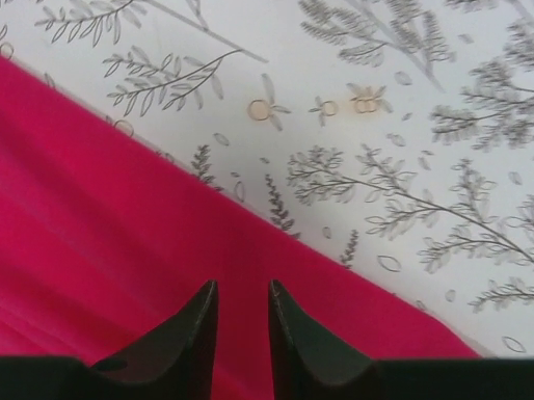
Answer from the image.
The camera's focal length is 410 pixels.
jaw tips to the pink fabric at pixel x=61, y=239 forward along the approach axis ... 1.1in
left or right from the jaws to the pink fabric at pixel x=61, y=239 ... left
